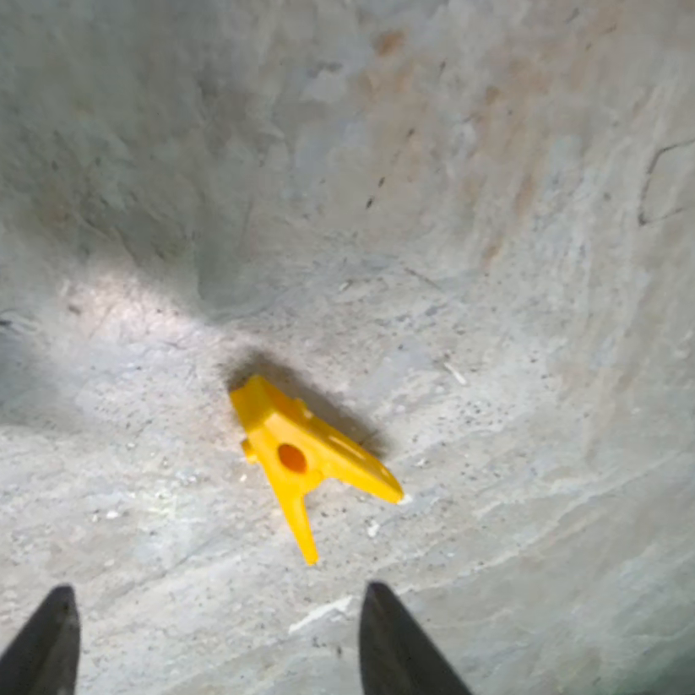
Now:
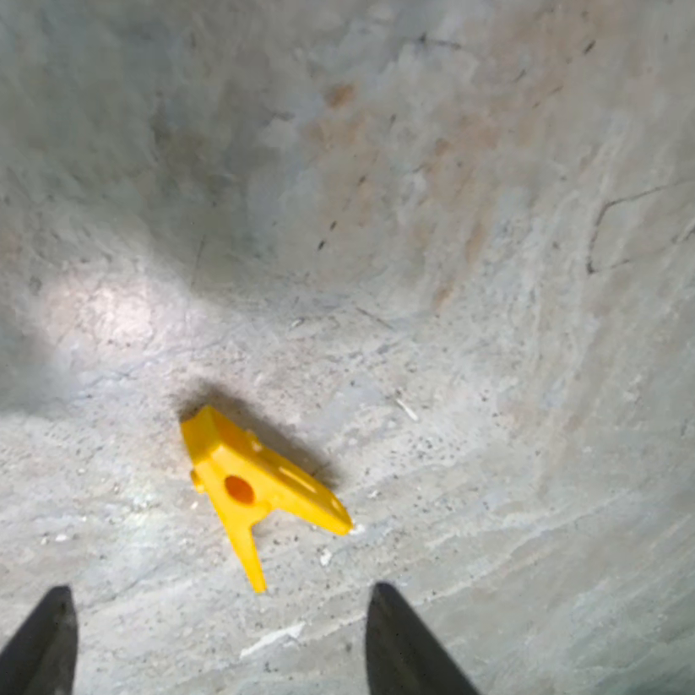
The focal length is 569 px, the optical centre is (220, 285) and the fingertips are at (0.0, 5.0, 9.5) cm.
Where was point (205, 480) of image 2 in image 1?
[259, 449]
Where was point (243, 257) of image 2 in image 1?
[291, 218]
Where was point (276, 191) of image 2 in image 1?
[324, 147]
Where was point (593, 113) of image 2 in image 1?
[646, 54]
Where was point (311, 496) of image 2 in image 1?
[362, 463]
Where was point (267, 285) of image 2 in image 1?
[315, 246]
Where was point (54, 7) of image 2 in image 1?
out of view
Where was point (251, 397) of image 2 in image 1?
[299, 365]
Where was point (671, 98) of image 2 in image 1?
out of view
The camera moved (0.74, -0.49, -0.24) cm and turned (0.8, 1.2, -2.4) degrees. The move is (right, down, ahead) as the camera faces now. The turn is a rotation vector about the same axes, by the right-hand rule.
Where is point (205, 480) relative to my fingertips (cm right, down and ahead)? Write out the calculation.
In image 1: (259, 449)
Lens distortion: small
With the camera's turn undone = (259, 449) rotated by (-0.8, -1.2, 2.4) degrees = (240, 459)
Shift in x = 240 - 205 = 35 px
Pixels from centre = 240 - 220 = 20 px
Depth = (focal length · move right - pixels from centre · move ahead) / shift = (569 · 0.74 - 20 · (-0.24)) / 35 = (421.06 - (-4.8)) / 35 = 425.86 / 35 = 12.2 cm
Right of the camera ≈ -0.3 cm
Down from the camera ≈ 3.9 cm
From the fingertips = (right, down, depth) - fingertips = (-0.3, 3.9, 12.2) - (0.0, 5.0, 9.5) = (-0.3, -1.1, 2.7) cm
Between the fingers? no
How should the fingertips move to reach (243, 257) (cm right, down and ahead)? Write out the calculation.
In image 1: (291, 218)
Lens distortion: small
With the camera's turn undone = (291, 218) rotated by (-0.8, -1.2, 2.4) degrees = (281, 229)
Shift in x = 281 - 243 = 38 px
Pixels from centre = 281 - 220 = 61 px
Depth = (focal length · move right - pixels from centre · move ahead) / shift = (569 · 0.74 - 61 · (-0.24)) / 38 = (421.06 - (-14.64)) / 38 = 435.7 / 38 = 11.5 cm
Right of the camera = (x - centre x) · depth / focal length = (243 - 220) · 11.5 / 569 = 0.5 cm
Down from the camera = (y - centre y) · depth / focal length = (257 - 285) · 11.5 / 569 = -0.6 cm
From the fingertips = (right, down, depth) - fingertips = (0.5, -0.6, 11.5) - (0.0, 5.0, 9.5) = (0.5, -5.6, 2.0) cm
Between the fingers? no
